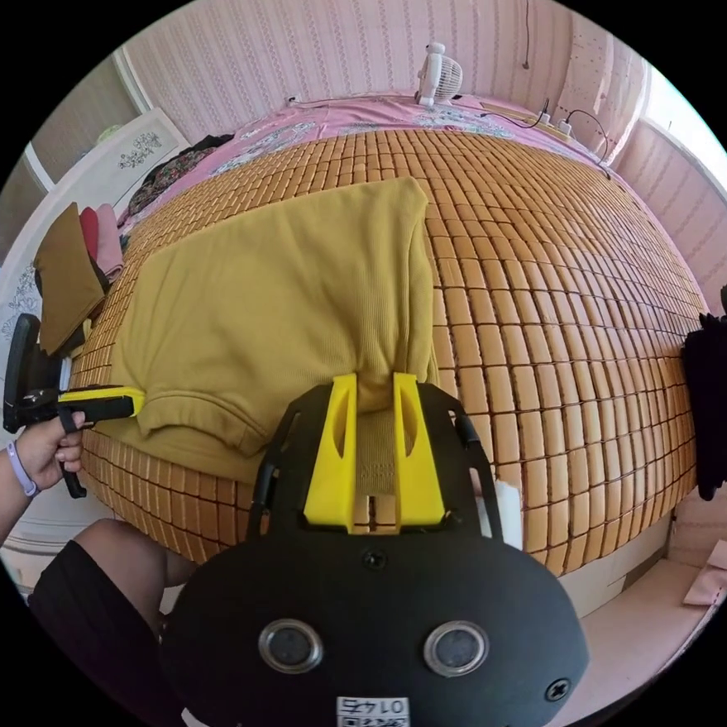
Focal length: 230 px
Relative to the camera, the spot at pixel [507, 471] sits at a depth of 13.4 cm.
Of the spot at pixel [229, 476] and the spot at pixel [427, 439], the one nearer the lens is the spot at pixel [427, 439].
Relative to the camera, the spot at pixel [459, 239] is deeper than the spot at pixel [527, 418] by 6.9 cm.
